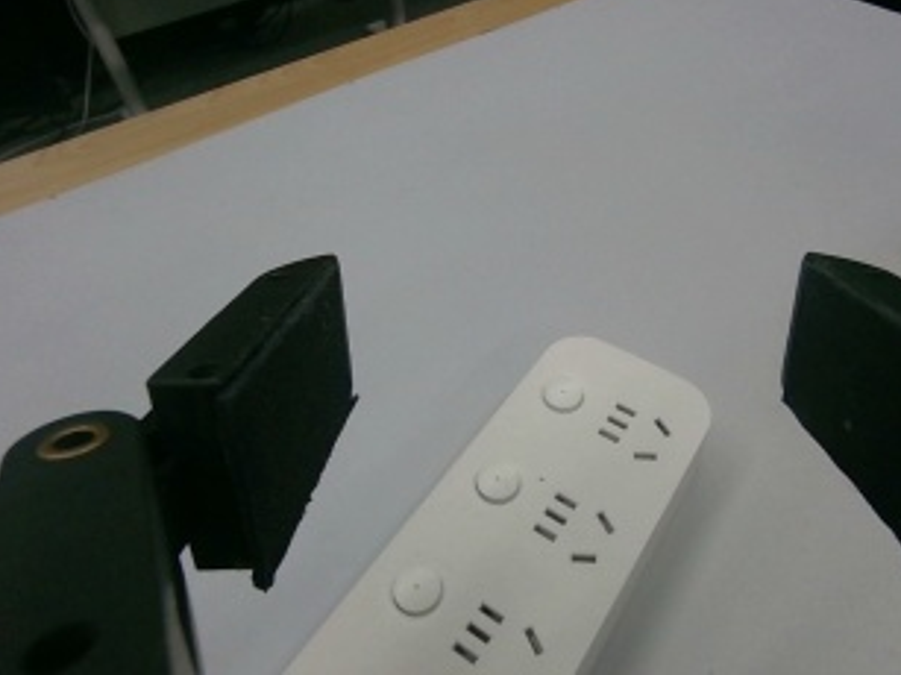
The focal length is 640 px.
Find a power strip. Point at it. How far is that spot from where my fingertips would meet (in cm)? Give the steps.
Where the fingertips would meet: pixel (582, 334), depth: about 11.2 cm
Power strip: pixel (491, 591), depth: about 19.0 cm
Forward = object depth - fingertip depth = 19.0 - 11.2 = 7.8 cm
Right of the fingertips: about -2.0 cm
Down from the fingertips: about 7.8 cm
Total distance = sqrt(forward^2 + right^2 + down^2) = sqrt(7.8^2 + (-2.0)^2 + 7.8^2) = 11.2 cm
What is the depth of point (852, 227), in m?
0.347
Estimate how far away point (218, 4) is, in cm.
160.9
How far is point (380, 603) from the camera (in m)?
0.189
